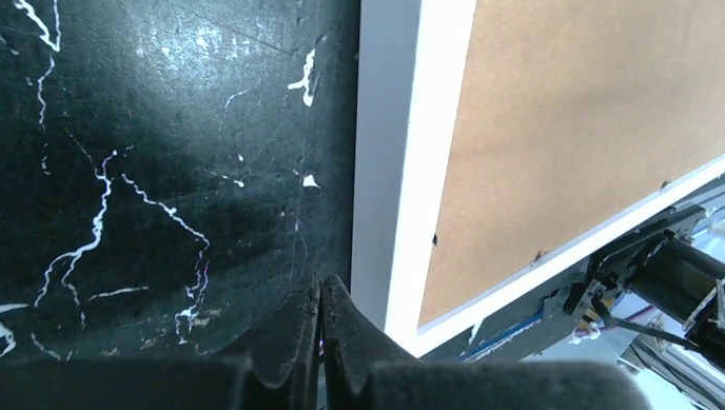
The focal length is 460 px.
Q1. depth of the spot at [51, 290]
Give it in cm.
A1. approx. 12cm

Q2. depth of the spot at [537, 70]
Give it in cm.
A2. approx. 17cm

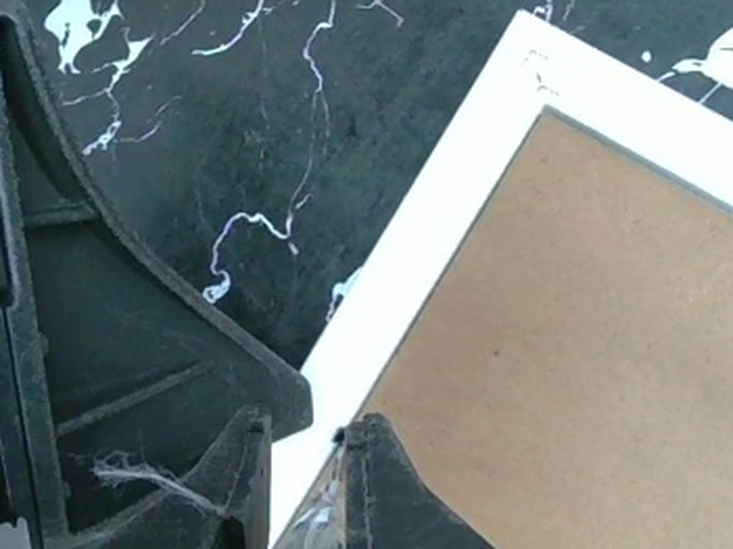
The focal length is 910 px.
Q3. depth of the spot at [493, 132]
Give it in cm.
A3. approx. 24cm

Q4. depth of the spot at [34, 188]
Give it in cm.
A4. approx. 16cm

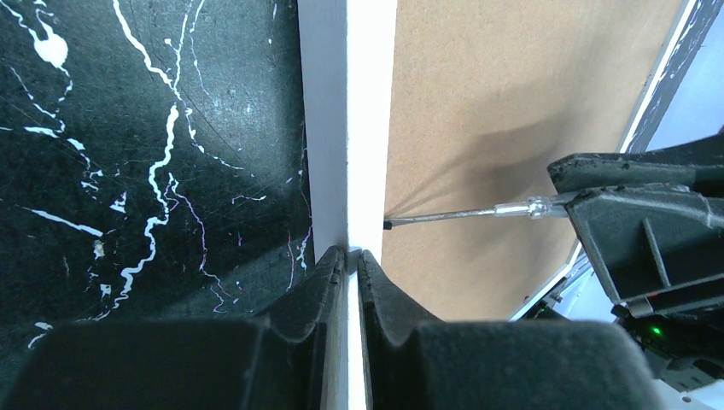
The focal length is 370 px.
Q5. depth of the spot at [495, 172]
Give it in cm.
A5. approx. 21cm

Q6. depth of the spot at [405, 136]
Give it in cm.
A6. approx. 15cm

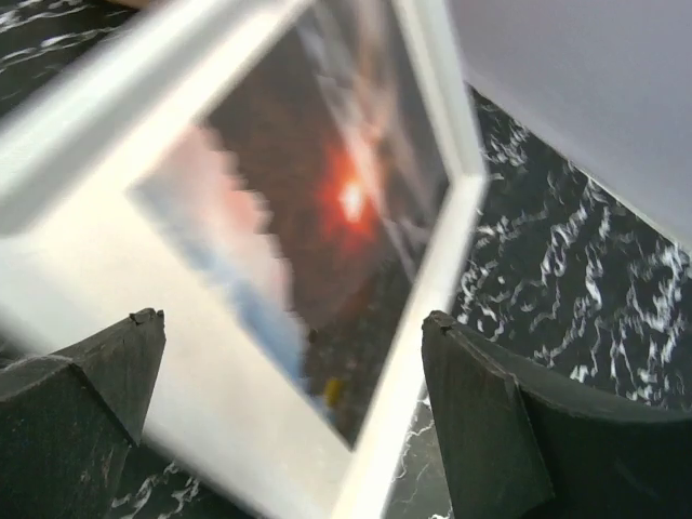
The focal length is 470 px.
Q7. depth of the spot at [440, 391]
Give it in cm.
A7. approx. 13cm

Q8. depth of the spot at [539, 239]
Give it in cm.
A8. approx. 57cm

